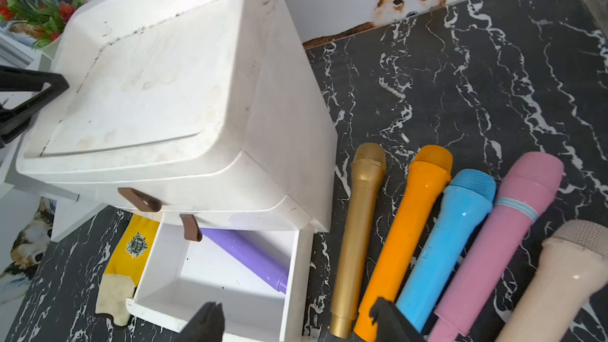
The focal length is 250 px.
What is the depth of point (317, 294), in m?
0.334
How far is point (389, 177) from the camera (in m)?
0.361
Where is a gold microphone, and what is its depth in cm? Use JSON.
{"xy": [368, 166], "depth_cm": 33.2}
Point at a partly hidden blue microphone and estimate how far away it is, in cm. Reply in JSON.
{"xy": [468, 195], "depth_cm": 27.1}
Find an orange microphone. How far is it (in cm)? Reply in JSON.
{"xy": [431, 165], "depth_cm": 29.8}
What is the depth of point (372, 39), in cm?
48.1
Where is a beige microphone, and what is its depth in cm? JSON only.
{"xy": [582, 251], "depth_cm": 22.1}
